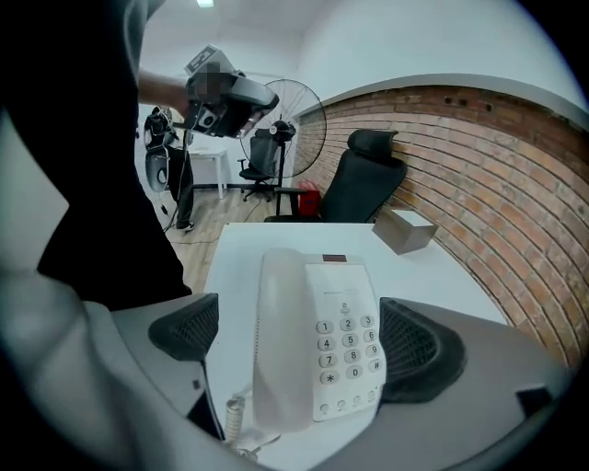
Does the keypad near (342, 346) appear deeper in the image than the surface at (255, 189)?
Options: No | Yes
No

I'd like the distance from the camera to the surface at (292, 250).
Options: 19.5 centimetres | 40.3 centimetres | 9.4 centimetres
19.5 centimetres

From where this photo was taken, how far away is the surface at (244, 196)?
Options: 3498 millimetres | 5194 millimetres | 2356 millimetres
2356 millimetres

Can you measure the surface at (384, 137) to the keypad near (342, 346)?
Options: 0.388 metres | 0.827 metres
0.827 metres

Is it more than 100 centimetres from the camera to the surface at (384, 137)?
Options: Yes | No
No

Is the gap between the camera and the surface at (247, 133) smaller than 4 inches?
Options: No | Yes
No

